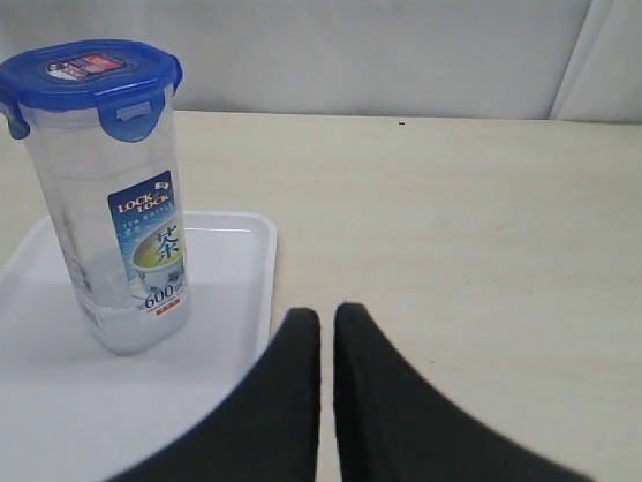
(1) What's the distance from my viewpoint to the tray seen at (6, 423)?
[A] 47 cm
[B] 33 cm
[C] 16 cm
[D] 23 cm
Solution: [B]
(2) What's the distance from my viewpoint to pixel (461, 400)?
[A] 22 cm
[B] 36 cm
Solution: [B]
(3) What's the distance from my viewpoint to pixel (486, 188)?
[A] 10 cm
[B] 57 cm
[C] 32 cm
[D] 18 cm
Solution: [B]
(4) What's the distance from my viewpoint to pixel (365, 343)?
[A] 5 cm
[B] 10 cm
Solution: [B]
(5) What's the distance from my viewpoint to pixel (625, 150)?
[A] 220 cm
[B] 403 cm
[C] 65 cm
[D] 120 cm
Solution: [C]
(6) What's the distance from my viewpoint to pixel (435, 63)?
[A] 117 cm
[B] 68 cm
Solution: [B]
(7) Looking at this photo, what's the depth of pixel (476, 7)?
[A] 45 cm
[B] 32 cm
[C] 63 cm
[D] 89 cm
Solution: [C]
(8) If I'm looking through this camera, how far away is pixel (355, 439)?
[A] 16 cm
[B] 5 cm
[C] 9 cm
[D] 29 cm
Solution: [C]
